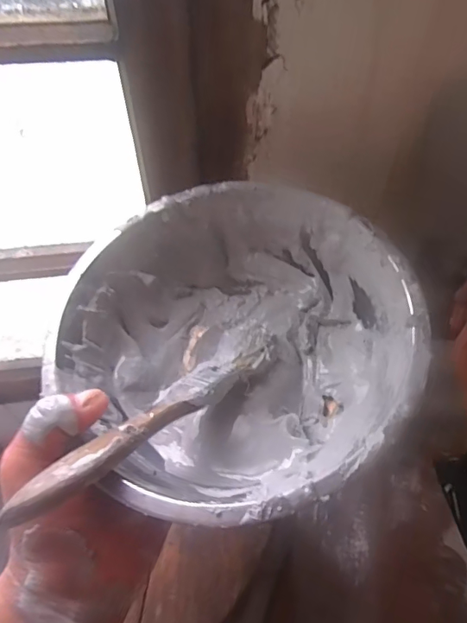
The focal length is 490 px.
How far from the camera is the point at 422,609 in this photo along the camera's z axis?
584 millimetres

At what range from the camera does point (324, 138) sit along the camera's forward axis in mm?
368

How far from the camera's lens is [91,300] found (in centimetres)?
30.6

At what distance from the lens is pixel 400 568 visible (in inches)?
23.87

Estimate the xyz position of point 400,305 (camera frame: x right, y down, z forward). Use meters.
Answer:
(0.095, -0.004, 0.272)

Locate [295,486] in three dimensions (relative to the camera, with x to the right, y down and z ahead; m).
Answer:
(0.028, 0.078, 0.223)

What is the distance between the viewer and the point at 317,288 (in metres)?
0.332

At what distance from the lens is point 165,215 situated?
32.5 centimetres

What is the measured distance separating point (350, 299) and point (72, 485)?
19.6 cm

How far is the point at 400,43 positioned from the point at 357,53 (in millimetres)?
28

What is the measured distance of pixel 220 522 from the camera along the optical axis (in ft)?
0.720

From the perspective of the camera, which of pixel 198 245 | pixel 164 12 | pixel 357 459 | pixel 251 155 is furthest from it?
pixel 251 155

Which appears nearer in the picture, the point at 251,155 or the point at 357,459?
the point at 357,459

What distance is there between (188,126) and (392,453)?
538 mm

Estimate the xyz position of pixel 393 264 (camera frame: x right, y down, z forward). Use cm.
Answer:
(9.4, -2.8, 28.0)

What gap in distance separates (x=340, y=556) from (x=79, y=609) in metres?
0.469

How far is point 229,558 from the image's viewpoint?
34.7 cm

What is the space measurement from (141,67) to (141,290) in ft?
0.477

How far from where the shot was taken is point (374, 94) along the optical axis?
0.339 m

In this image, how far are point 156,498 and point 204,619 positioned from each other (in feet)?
0.518

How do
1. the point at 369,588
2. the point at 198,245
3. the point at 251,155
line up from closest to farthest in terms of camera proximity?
the point at 198,245
the point at 251,155
the point at 369,588

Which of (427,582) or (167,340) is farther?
(427,582)

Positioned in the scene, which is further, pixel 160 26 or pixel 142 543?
pixel 160 26
